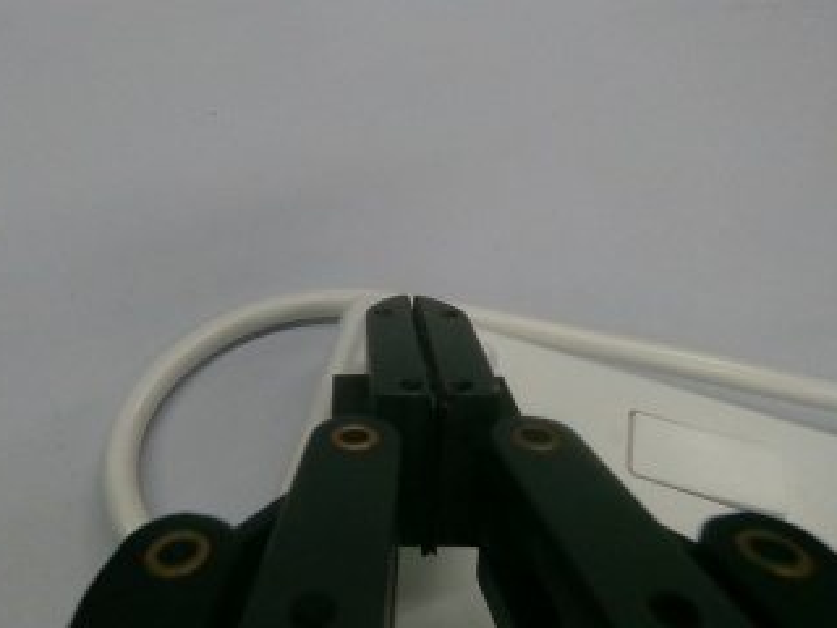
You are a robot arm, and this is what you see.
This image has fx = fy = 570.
1. Looking at this picture, how long is the strip?
31 millimetres.
2. what is distance of the strip to the camera
111 millimetres.
